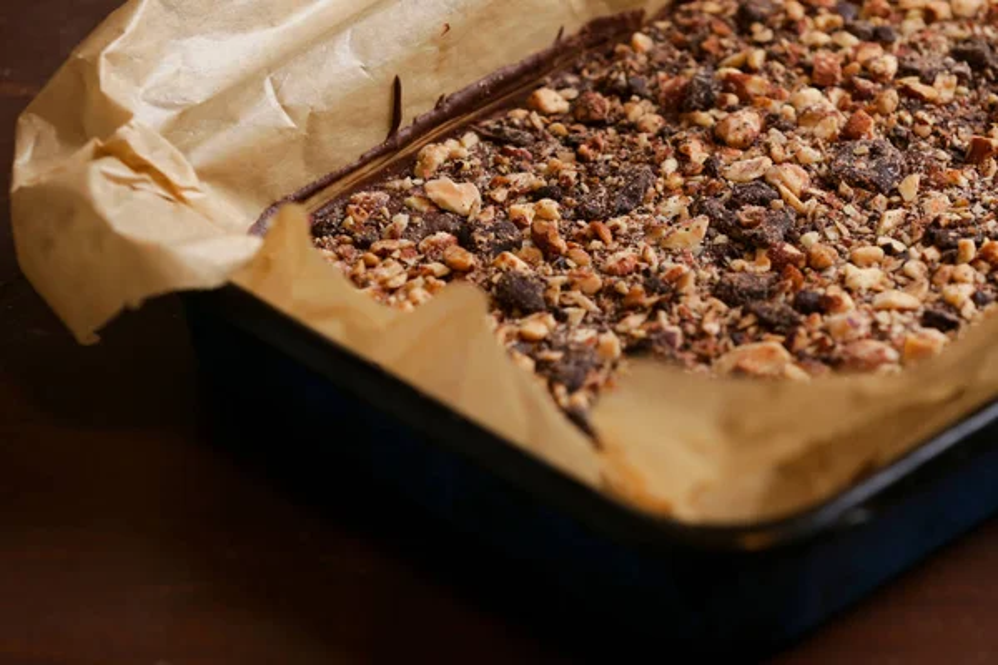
Prompt: Let me know the depth of the chocolate chunk @ (869, 165). Give it in cm. Leave out the unit.
Response: 58

Prompt: Compute the depth of pixel (927, 263) in camera coordinates. Give it in cm. Leave out the unit.
Response: 55

Prompt: What is the distance between the camera and pixel (564, 315), in cm? Leave out the unit.
Response: 54

Prompt: Report the depth value at pixel (551, 65). Give it in cm. Leave out the unit.
Response: 64

Prompt: Distance from the chocolate chunk @ (869, 165) to pixel (927, 263), in cm? Leave out the unit.
Response: 4

Prompt: Estimate, in the real 3D scene, the distance from pixel (597, 200) to pixel (564, 315). Give it in cm. Leave out the unit.
Response: 5

Prompt: Looking at this photo, what's the depth of pixel (597, 200), in cm? Leave out the unit.
Response: 58

